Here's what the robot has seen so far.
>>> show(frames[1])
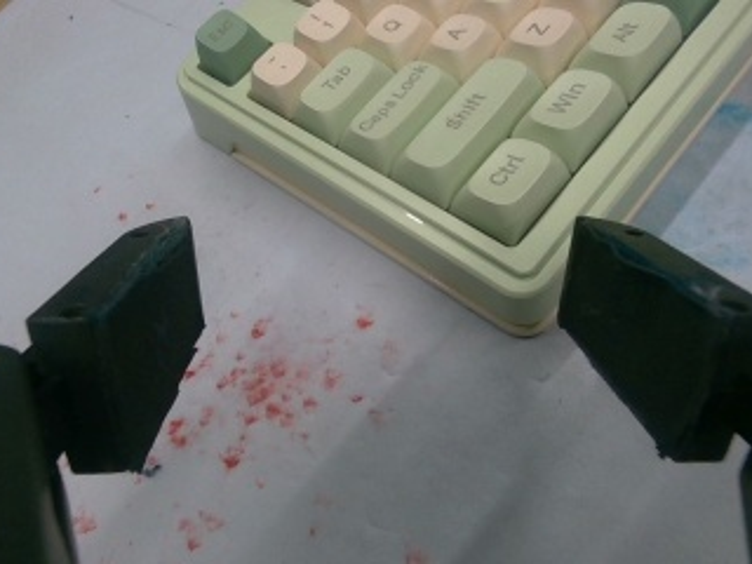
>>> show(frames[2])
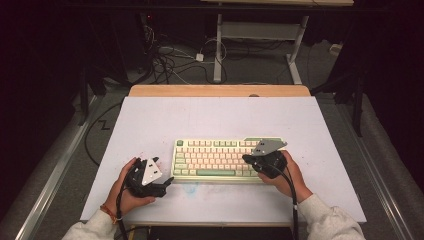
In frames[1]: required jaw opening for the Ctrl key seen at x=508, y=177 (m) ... 0.022
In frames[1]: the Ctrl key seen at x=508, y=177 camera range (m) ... 0.112
